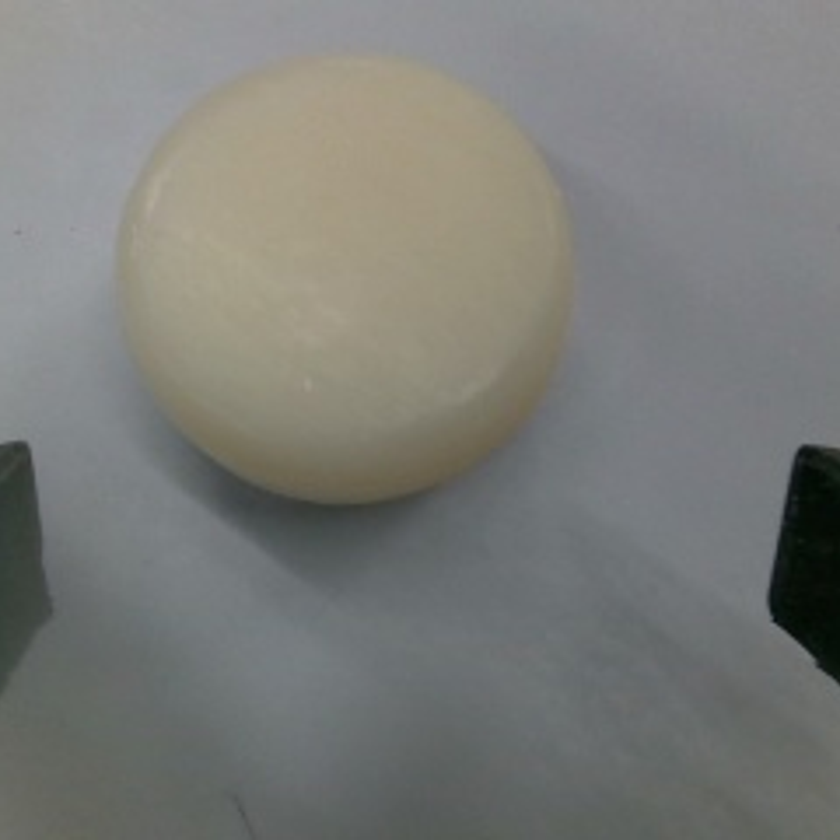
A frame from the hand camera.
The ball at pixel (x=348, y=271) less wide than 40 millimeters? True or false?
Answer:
false
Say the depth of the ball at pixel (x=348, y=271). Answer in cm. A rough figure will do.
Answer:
10 centimeters
